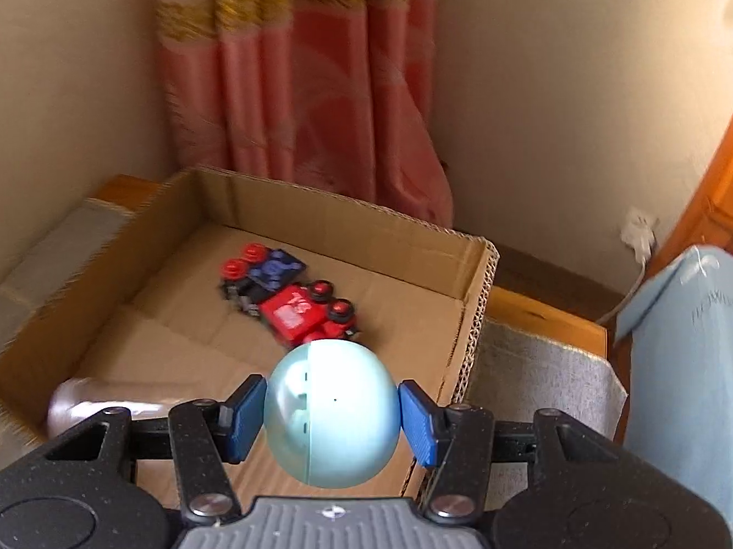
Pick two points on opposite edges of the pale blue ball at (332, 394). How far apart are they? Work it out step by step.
True size ≈ 5.0 cm
Edges: (332, 339), (332, 488)
Apparent size = 488 − 339 = 149 px
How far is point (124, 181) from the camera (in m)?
0.430
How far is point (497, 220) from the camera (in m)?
1.021
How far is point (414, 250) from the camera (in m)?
0.295
